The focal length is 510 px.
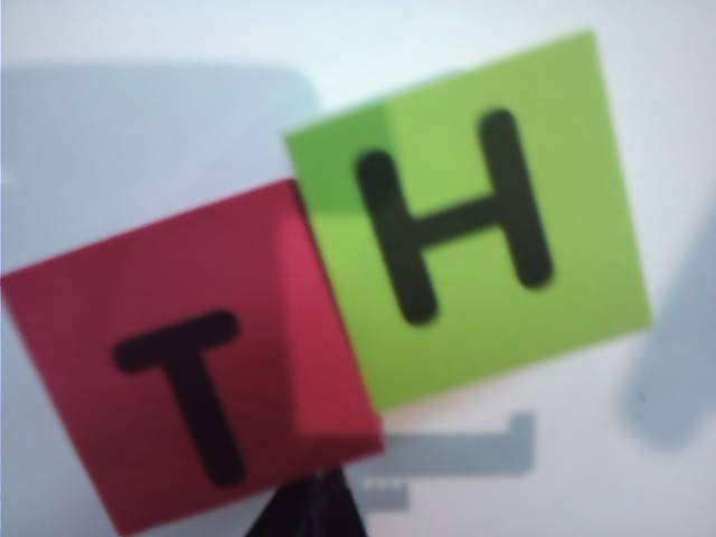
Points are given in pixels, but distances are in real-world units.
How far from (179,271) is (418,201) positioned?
0.135 feet

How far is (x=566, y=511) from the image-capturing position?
0.497ft

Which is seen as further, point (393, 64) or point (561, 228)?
point (393, 64)

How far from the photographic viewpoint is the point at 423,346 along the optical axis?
0.09 meters

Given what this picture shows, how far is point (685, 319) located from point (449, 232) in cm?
9.6

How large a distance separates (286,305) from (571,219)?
50mm

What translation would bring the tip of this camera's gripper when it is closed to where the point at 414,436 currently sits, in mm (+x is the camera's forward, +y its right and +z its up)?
(51, 23, -10)

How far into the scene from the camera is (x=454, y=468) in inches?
5.82

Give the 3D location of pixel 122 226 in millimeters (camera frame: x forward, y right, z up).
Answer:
(132, -63, 11)

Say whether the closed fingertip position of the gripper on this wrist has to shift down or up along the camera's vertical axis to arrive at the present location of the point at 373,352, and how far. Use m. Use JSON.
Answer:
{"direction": "up", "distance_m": 0.023}

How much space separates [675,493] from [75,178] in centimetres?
19.0

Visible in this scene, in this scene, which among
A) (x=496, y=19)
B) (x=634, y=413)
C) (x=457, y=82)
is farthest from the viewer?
(x=634, y=413)

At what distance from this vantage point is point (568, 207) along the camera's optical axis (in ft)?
0.28

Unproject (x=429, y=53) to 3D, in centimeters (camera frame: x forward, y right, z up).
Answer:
(12.7, 1.5, 5.4)

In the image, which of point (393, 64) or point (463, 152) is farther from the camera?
point (393, 64)

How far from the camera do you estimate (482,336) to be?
88 millimetres

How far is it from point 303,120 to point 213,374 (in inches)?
2.77

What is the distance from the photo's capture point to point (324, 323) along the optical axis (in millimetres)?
87

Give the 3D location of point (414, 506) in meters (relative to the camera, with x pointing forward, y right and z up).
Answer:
(0.150, 0.014, -0.069)

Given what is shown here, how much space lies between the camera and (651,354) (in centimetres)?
14.3

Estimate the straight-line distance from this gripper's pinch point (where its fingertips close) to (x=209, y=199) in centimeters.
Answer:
7.4

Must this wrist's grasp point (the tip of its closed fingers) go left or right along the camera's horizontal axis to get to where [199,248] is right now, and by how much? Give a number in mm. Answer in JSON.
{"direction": "left", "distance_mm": 18}

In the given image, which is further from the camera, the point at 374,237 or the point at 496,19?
the point at 496,19

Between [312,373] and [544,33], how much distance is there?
101 mm

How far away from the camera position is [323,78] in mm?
127

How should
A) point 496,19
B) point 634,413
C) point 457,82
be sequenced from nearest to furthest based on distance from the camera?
point 457,82 → point 496,19 → point 634,413

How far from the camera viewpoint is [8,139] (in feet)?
0.42
